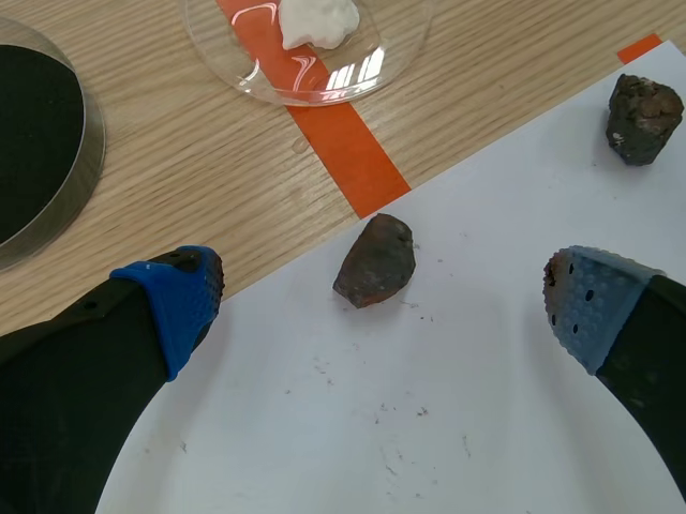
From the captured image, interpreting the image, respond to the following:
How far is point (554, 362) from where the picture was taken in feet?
0.413

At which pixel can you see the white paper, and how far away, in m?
(429, 428), 0.120 m

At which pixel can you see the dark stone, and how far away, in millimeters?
(374, 263), 111 millimeters

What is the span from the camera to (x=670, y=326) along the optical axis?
0.252 feet

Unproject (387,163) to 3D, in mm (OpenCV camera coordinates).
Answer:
(14, -34, 141)

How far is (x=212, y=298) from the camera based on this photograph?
106 mm

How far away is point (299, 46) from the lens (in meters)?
0.150

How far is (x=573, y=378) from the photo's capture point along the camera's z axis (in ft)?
0.410

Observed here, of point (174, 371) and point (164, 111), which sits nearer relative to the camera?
point (174, 371)

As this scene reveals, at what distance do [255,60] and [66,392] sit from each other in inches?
4.90

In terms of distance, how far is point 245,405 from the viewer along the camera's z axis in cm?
12.0

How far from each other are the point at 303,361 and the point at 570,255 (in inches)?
3.01

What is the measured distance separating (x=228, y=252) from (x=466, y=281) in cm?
7.5

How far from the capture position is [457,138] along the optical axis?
0.472ft

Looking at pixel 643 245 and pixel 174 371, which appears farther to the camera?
pixel 643 245

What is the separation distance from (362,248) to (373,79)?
0.071 meters

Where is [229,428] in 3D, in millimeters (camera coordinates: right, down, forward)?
(-33, 46, 118)

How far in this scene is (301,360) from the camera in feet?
0.406

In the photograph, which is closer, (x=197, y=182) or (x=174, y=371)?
(x=174, y=371)
